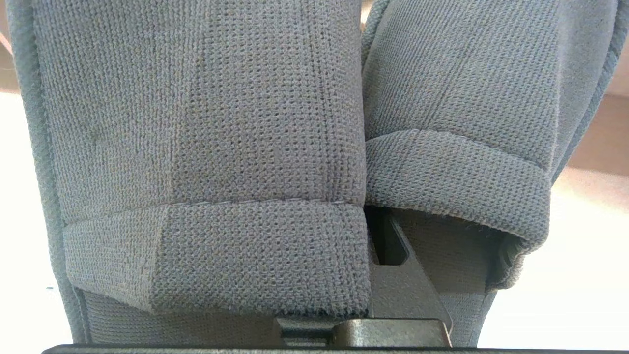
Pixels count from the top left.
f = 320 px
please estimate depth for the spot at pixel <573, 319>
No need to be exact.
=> 30 inches
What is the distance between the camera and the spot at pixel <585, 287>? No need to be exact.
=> 32 inches
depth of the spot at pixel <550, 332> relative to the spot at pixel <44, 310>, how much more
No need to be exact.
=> 4 inches
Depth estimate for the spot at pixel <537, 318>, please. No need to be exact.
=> 29 inches
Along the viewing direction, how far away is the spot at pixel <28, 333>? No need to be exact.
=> 24 inches
